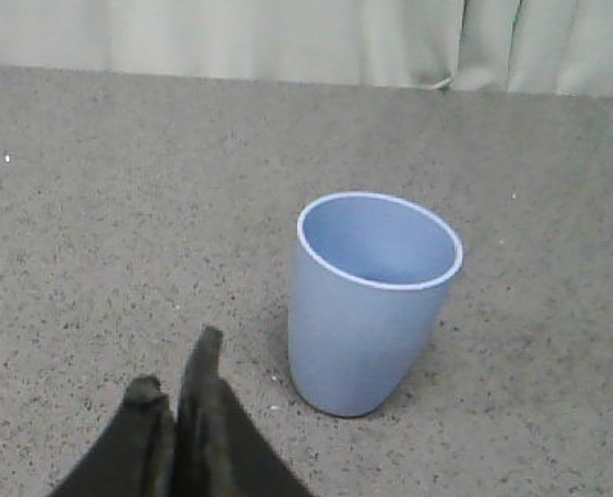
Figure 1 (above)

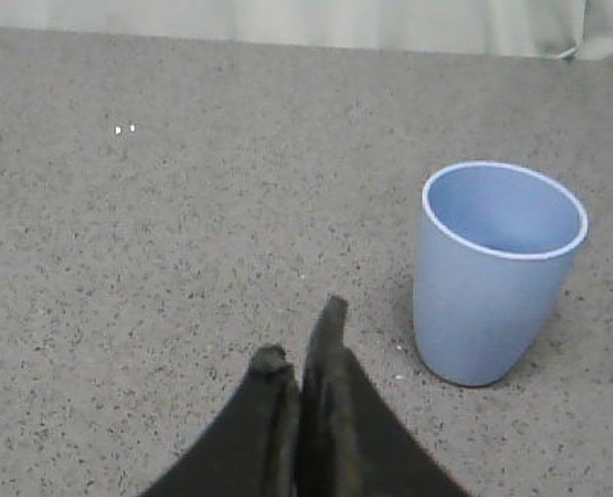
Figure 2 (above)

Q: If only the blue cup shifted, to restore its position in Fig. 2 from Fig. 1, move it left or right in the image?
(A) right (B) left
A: A
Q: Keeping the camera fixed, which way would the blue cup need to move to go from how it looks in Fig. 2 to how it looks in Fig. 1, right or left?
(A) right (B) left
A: B
